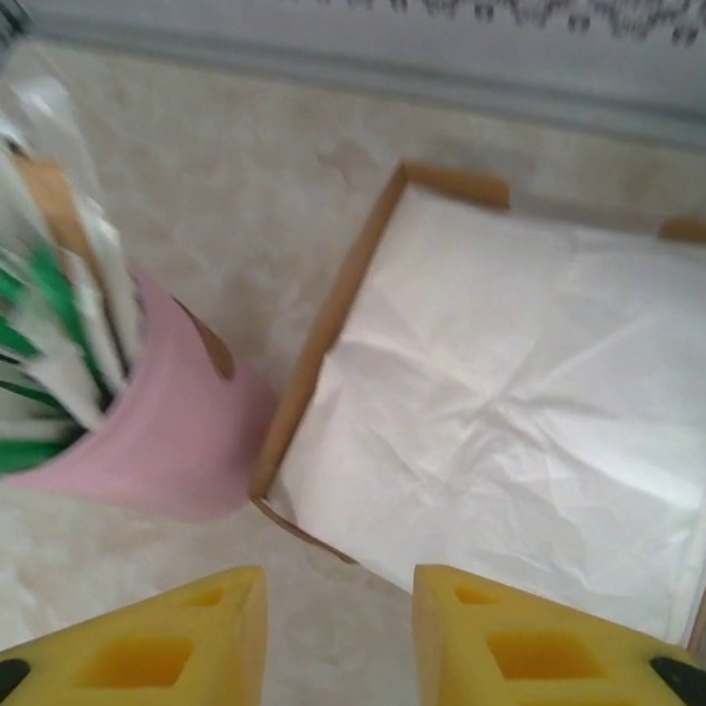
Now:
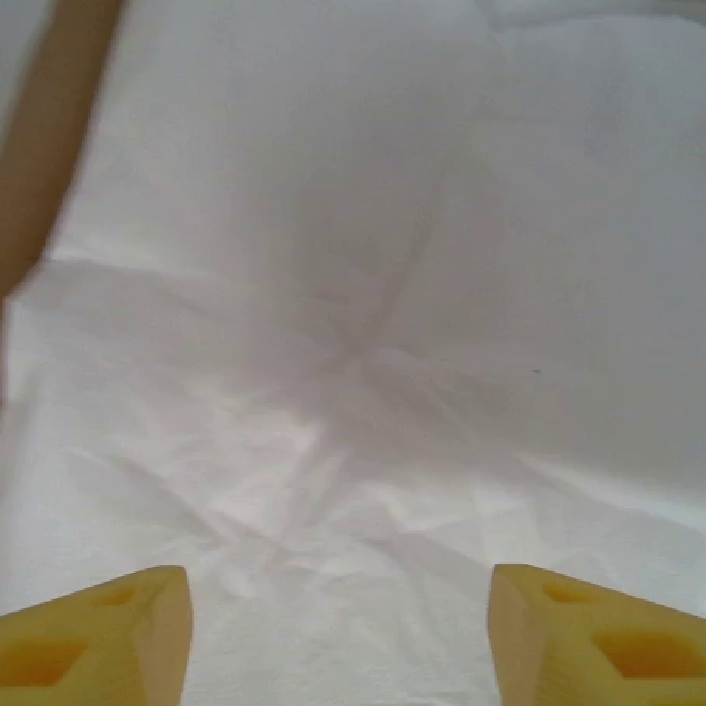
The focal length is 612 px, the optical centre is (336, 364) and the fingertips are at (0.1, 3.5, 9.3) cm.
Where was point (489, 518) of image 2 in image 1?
[555, 480]
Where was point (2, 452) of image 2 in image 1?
[309, 428]
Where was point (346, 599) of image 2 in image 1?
[481, 503]
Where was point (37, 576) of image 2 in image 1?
[326, 485]
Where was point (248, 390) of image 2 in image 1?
[436, 410]
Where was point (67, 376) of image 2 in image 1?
[352, 393]
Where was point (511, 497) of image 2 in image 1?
[567, 471]
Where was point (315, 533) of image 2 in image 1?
[467, 476]
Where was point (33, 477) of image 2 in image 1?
[329, 438]
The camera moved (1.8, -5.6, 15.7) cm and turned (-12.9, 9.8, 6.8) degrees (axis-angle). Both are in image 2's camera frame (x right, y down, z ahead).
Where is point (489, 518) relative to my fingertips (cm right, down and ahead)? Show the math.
Same point in image 1: (555, 480)
Lens distortion: small
Corrected for the turn = (555, 480) rotated by (12.9, -9.8, -6.8) degrees = (444, 320)
Disparity in y = 320 - 518 = -198 px
Pixels from centre = 320 - 364 = -44 px
Depth = (focal length * move down - pixels from centre * move ahead) / disparity = (612 * (-5.6) - (-44) * 15.7) / (-198) = (-3427.2 - (-690.8)) / (-198) = -2736.4 / (-198) = 13.8 cm
Right of the camera = (x - centre x) * depth / focal length = (489 - 336) * 13.8 / 612 = 3.5 cm
Down from the camera = (y - centre y) * depth / focal length = (518 - 364) * 13.8 / 612 = 3.5 cm
Offset = (right, down, depth) - fingertips = (3.5, 3.5, 13.8) - (0.1, 3.5, 9.3) = (3.4, 0.0, 4.5) cm
Would closing now pinch that exact spot? no
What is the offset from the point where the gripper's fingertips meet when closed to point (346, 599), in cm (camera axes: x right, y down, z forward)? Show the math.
Same point in image 1: (481, 503)
Lens distortion: small
Corrected for the turn = (481, 503) rotated by (12.9, -9.8, -6.8) degrees = (378, 350)
Disparity in y = 350 - 599 = -249 px
Pixels from centre = 350 - 364 = -14 px
Depth = (focal length * move down - pixels from centre * move ahead) / disparity = (612 * (-5.6) - (-14) * 15.7) / (-249) = (-3427.2 - (-219.8)) / (-249) = -3207.4 / (-249) = 12.9 cm
Right of the camera = (x - centre x) * depth / focal length = (346 - 336) * 12.9 / 612 = 0.2 cm
Down from the camera = (y - centre y) * depth / focal length = (599 - 364) * 12.9 / 612 = 5.0 cm
Offset = (right, down, depth) - fingertips = (0.2, 5.0, 12.9) - (0.1, 3.5, 9.3) = (0.1, 1.5, 3.6) cm
Would closing now pinch that exact spot? no
